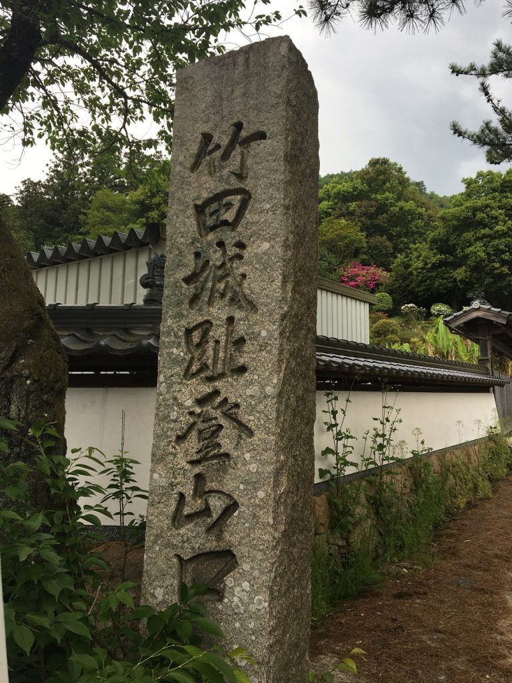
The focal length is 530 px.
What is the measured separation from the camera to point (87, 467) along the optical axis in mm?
2525

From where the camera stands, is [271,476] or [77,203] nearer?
[271,476]

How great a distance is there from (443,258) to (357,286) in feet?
16.7

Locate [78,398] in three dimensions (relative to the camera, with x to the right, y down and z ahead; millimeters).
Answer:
(-1521, 488, 4496)

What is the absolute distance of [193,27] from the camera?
6.78 metres

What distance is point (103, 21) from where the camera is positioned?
5.97 meters

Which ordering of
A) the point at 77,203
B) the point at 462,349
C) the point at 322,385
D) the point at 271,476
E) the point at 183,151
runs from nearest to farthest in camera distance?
the point at 271,476 → the point at 183,151 → the point at 322,385 → the point at 462,349 → the point at 77,203

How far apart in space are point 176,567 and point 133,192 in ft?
97.3

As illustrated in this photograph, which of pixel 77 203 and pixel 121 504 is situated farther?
pixel 77 203

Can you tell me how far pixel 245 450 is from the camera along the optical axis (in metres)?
2.78

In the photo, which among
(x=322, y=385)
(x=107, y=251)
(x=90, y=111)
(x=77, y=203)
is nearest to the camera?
(x=322, y=385)

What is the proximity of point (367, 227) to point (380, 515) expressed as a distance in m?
30.3

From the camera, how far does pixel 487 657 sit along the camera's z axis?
3.77 metres

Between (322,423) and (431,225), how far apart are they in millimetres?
33279

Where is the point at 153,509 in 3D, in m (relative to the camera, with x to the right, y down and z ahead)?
(-0.58, 0.95, 2.96)

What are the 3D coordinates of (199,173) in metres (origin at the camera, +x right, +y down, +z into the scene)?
(-0.34, -1.01, 3.17)

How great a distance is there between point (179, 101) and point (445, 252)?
2897 cm

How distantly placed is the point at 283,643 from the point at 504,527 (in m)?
5.72

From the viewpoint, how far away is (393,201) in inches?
1368

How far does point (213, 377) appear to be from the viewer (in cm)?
292

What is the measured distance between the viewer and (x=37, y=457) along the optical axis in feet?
8.36

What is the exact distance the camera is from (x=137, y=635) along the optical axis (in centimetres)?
249

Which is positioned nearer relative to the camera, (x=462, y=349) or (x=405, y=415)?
(x=405, y=415)
